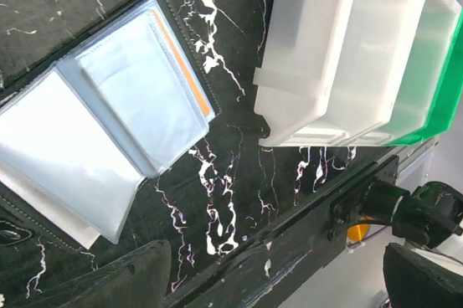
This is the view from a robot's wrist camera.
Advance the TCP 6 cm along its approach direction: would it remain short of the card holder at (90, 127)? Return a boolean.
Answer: true
